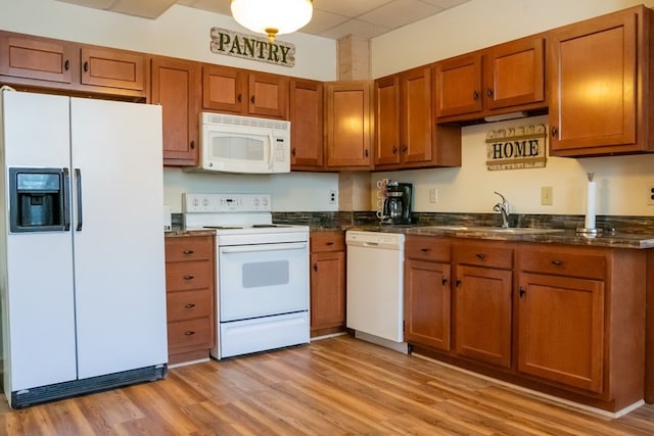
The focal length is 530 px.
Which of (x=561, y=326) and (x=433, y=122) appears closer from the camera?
(x=561, y=326)

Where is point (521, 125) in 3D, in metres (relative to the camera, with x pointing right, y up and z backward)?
(1.29, 0.62, -3.49)

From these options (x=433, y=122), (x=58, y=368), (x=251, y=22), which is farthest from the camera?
(x=433, y=122)

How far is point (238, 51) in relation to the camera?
422 centimetres

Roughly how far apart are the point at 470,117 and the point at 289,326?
1.95 meters

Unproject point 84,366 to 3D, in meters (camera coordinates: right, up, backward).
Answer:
(-1.35, -0.83, -2.93)

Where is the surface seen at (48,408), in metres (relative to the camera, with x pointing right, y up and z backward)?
(-1.46, -1.00, -2.75)

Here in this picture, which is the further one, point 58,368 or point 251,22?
point 58,368

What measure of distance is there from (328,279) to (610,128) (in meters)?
2.20

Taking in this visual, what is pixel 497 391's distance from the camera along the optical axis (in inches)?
116

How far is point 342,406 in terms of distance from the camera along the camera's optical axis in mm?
2750

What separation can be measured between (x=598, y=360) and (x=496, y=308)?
0.61 meters

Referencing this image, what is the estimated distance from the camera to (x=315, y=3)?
3.89 m

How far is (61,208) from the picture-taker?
2828 millimetres

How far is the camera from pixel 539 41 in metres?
3.07

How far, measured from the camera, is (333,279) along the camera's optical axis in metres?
4.10

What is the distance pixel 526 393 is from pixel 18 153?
3.01 m

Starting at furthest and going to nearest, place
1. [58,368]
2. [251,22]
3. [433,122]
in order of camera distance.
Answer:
[433,122], [58,368], [251,22]

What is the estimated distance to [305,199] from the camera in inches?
179

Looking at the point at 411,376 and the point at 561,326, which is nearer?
the point at 561,326

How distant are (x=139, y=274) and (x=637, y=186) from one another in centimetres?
288

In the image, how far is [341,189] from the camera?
4707mm

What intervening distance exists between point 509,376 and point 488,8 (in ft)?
8.20
